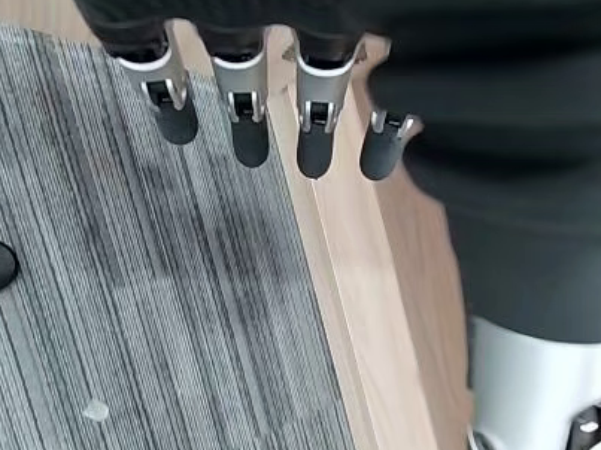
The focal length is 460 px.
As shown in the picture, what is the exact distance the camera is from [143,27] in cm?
9.8

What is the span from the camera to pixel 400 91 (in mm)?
67

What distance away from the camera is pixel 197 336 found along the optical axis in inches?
23.86

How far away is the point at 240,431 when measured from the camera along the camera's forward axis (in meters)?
0.614

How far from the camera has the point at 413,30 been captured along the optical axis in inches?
2.41

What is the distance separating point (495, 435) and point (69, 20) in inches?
22.26

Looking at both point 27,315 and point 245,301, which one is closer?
point 27,315

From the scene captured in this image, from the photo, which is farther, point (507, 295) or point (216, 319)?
point (216, 319)

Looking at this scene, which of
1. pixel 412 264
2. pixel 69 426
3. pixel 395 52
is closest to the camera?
pixel 395 52

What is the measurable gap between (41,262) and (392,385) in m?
0.505

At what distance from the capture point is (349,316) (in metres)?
0.660

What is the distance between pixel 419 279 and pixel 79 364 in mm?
497

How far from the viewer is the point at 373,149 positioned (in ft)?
0.520

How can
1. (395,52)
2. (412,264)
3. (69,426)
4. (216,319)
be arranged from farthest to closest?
(412,264), (216,319), (69,426), (395,52)

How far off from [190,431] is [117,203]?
1.020 feet

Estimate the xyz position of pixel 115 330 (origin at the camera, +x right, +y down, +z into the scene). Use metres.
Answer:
(-0.230, 0.130, 0.556)

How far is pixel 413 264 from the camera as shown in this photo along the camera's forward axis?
2.377 ft

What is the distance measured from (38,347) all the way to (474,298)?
0.564 m

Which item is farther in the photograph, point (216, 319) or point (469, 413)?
point (469, 413)

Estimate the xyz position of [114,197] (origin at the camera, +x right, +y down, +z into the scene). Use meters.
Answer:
(-0.233, -0.033, 0.582)

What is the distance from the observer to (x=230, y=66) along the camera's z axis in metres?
0.144

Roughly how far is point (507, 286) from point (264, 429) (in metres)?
0.637

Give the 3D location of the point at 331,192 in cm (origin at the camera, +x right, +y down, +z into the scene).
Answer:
(4.4, -4.4, 67.6)
